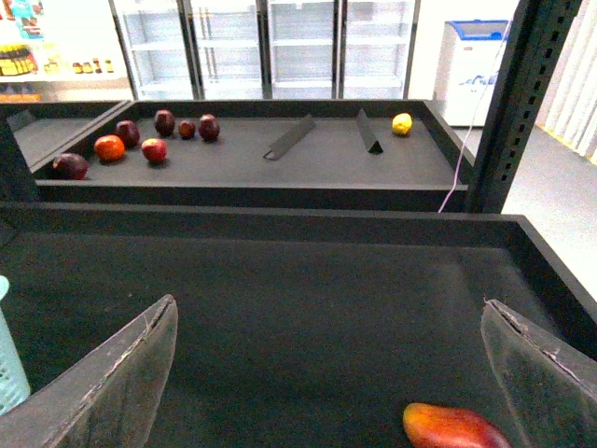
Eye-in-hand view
**If you numbered the yellow fruit @ column 403, row 120 and the apple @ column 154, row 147 from left to right, which would get number 1: the apple or the yellow fruit @ column 403, row 120?**
the apple

**Along the camera's left-right direction, which way would the apple have to move to get closer to the orange-red fruit @ column 432, row 427: right or left?**
right

